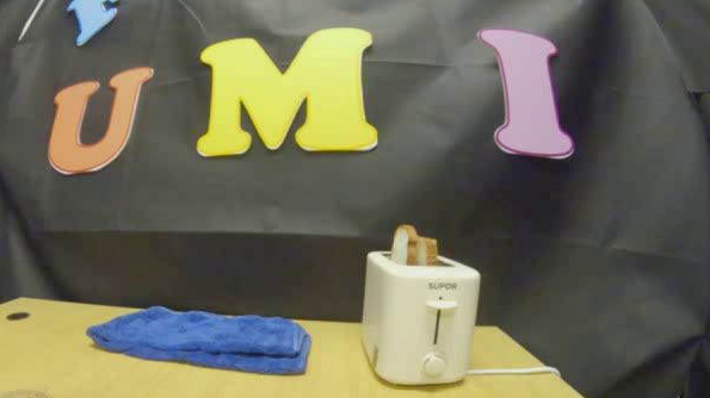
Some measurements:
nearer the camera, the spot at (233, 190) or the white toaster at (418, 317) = the white toaster at (418, 317)
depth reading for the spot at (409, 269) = 453 millimeters
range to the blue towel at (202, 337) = 493 millimeters
